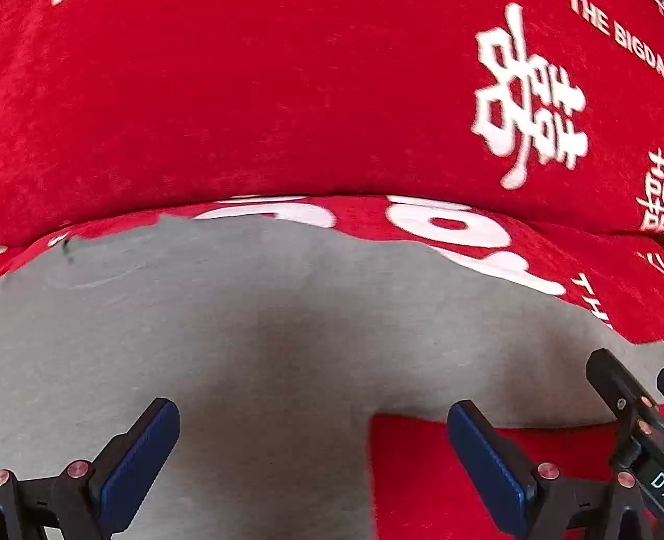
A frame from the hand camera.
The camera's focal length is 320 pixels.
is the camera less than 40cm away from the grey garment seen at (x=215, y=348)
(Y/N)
Y

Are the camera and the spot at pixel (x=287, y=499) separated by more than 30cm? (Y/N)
N

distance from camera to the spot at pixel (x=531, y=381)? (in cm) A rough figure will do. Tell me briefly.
18cm or so.

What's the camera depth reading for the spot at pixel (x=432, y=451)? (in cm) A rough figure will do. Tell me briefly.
It's 15cm away.

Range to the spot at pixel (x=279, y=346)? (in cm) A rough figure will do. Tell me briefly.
It's roughly 19cm from the lens.

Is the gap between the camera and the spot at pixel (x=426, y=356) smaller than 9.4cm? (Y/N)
N

